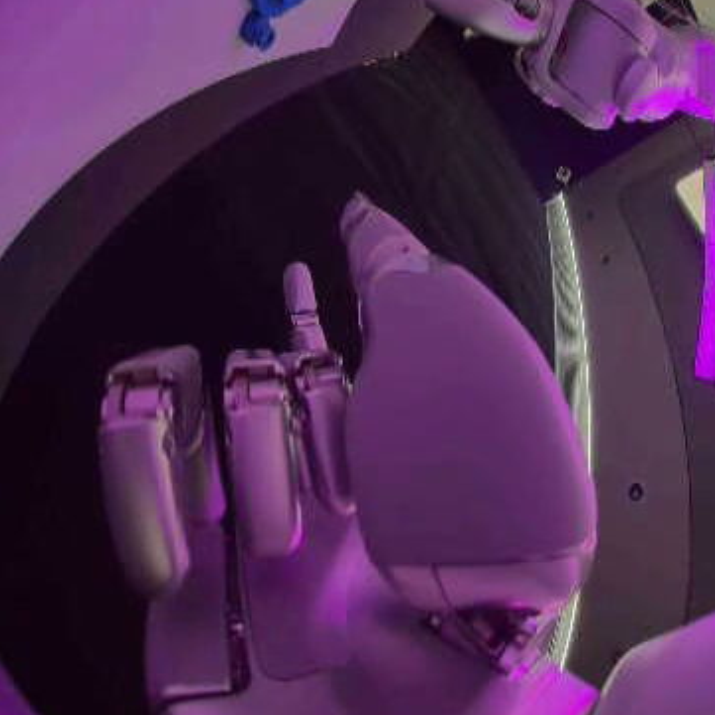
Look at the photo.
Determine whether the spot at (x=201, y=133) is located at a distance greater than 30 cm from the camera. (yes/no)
no

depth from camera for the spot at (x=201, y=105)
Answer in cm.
15.0 cm

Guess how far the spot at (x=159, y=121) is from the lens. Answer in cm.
12.3 cm

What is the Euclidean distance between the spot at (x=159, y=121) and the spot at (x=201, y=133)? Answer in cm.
5.9 cm

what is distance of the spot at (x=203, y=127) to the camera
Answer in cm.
17.2 cm

